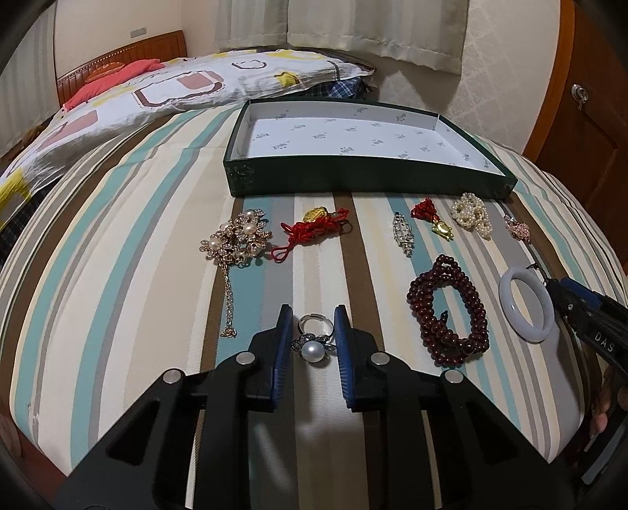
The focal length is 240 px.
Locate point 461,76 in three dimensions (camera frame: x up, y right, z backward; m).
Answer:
(0.666, 0.555, -0.598)

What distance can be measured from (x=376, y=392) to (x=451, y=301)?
4.19 inches

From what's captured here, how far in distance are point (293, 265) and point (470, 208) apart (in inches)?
6.68

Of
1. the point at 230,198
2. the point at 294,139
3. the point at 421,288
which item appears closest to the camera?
the point at 421,288

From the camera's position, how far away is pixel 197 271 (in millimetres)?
144

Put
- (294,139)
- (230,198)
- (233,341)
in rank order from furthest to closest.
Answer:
(294,139) → (230,198) → (233,341)

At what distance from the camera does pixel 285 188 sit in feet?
0.63

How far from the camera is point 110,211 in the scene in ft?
0.58

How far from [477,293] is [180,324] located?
18.9cm

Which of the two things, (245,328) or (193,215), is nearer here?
(245,328)

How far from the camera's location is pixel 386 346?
121mm

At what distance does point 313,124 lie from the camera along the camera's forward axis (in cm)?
31.1

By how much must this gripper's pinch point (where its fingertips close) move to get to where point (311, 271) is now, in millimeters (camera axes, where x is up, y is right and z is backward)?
(23, -1, -20)

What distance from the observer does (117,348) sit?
10.2cm

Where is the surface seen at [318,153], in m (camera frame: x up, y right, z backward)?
(0.110, 0.004, -0.251)

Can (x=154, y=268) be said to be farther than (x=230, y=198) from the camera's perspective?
No

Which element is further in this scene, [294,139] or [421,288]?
[294,139]

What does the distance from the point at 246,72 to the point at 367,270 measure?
76.8cm

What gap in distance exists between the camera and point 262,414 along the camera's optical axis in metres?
0.09

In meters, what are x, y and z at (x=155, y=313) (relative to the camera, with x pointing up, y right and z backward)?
(-0.037, -0.097, -0.121)

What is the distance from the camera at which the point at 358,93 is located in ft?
2.88

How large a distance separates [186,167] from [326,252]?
0.606 feet

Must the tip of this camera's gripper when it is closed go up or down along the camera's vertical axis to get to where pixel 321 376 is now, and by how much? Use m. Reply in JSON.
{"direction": "down", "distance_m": 0.026}

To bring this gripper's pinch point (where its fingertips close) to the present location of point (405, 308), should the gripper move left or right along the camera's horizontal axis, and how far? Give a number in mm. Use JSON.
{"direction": "right", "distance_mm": 55}

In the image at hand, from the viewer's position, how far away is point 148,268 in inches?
5.54

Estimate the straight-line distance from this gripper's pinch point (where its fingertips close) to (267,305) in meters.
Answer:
0.03

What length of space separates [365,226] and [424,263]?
53mm
